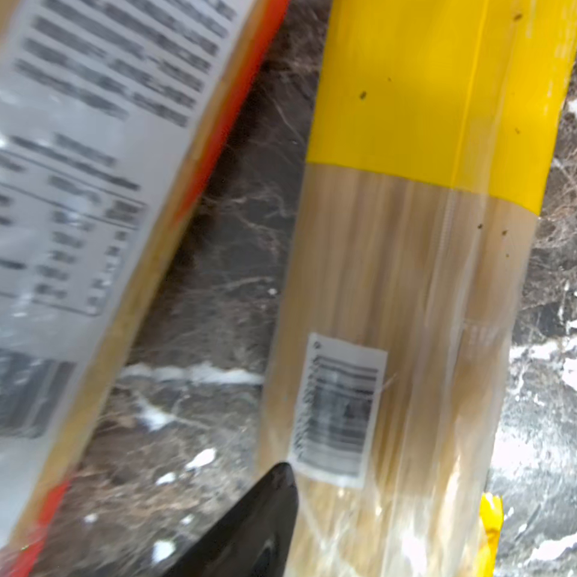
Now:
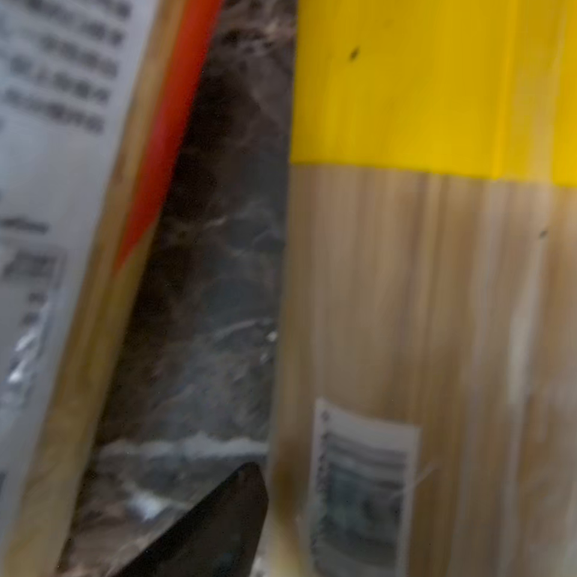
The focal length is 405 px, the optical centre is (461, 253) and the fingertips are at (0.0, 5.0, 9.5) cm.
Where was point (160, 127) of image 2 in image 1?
[219, 128]
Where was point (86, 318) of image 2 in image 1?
[148, 257]
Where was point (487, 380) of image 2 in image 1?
[435, 321]
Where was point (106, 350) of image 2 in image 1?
[153, 283]
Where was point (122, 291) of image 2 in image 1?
[172, 241]
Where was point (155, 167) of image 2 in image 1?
[211, 155]
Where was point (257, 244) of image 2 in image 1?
[268, 220]
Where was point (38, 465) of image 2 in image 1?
[96, 362]
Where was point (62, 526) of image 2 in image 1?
[93, 423]
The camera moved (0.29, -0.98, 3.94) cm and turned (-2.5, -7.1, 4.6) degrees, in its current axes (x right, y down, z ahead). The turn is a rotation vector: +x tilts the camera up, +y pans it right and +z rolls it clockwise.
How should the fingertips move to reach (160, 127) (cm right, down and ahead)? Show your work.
Same point in image 1: (219, 128)
Lens distortion: small
Without the rotation = (219, 128) rotated by (2.5, 7.1, -4.6) degrees = (271, 134)
Shift in x = 271 - 160 = 111 px
Pixels from centre = 271 - 461 = -190 px
Depth = (focal length * move right - pixels from centre * move ahead) / shift = (405 * 0.29 - (-190) * 3.94) / 111 = (117.45 - (-748.6)) / 111 = 866.05 / 111 = 7.8 cm
Right of the camera = (x - centre x) * depth / focal length = (160 - 461) * 7.8 / 405 = -5.8 cm
Down from the camera = (y - centre y) * depth / focal length = (127 - 253) * 7.8 / 405 = -2.4 cm
From the fingertips = (right, down, depth) - fingertips = (-5.8, -2.4, 7.8) - (0.0, 5.0, 9.5) = (-5.8, -7.4, -1.7) cm
If I closed now, would that point be between the fingertips? no
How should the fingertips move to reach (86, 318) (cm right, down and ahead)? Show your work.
Same point in image 1: (148, 257)
Lens distortion: small
Without the rotation = (148, 257) rotated by (2.5, 7.1, -4.6) degrees = (222, 261)
Shift in x = 222 - 86 = 136 px
Pixels from centre = 222 - 461 = -239 px
Depth = (focal length * move right - pixels from centre * move ahead) / shift = (405 * 0.29 - (-239) * 3.94) / 136 = (117.45 - (-941.66)) / 136 = 1059.11 / 136 = 7.8 cm
Right of the camera = (x - centre x) * depth / focal length = (86 - 461) * 7.8 / 405 = -7.2 cm
Down from the camera = (y - centre y) * depth / focal length = (318 - 253) * 7.8 / 405 = 1.3 cm
From the fingertips = (right, down, depth) - fingertips = (-7.2, 1.3, 7.8) - (0.0, 5.0, 9.5) = (-7.2, -3.7, -1.7) cm
If I closed now, would that point be between the fingertips? no
